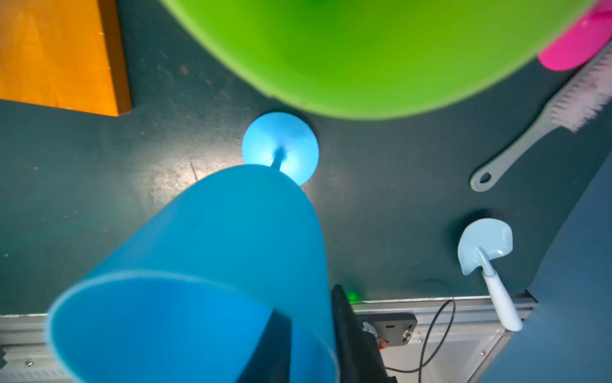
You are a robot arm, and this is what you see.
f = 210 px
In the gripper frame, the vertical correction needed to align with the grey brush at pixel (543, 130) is 3 cm up.
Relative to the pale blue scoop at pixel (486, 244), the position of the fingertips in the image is lower.
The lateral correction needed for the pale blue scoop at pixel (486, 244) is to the right.
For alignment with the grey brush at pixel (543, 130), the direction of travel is right.
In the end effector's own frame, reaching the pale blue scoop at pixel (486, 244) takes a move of 24 cm right, 12 cm down and 16 cm forward.
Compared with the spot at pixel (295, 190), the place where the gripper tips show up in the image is lower.
